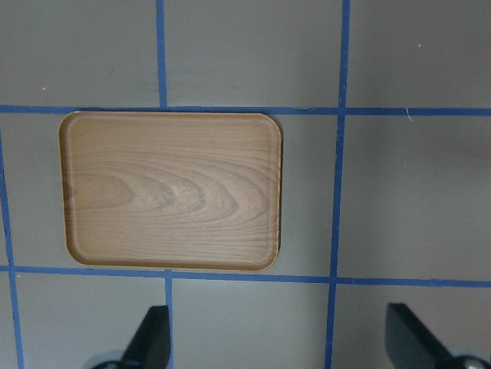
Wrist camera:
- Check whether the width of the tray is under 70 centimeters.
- Yes.
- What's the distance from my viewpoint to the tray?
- Approx. 49.9 centimeters.
